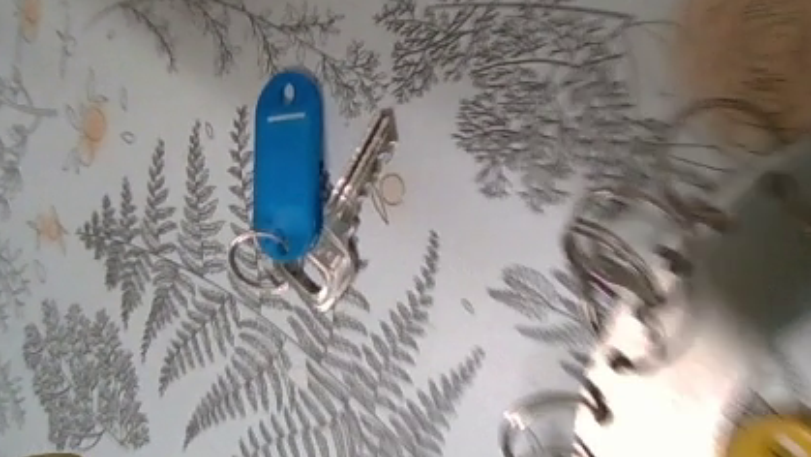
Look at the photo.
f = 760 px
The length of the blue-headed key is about two inches.
